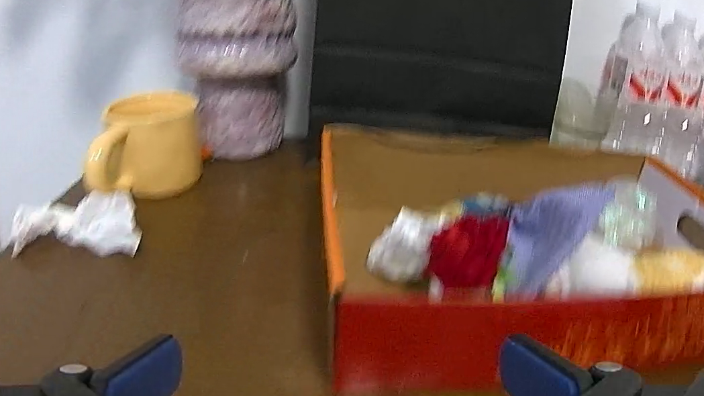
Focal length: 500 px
**Cutting away the image from the bottom up, is the yellow mug at (148, 154) gone before the red flower at (465, 251)?**
no

**Where should a text box go to avoid covering the red flower at (465, 251), left or right?**
left

**Turn the image a quarter turn counterclockwise. Which of the red flower at (465, 251) or the yellow mug at (148, 154) would then be further right?**
the red flower

**Going to the red flower at (465, 251) after the yellow mug at (148, 154), would the gripper head right or left?**
right

**Moving at the same steady speed straight from the camera, which could the gripper reach last, the red flower at (465, 251) or the yellow mug at (148, 154)?**
the yellow mug

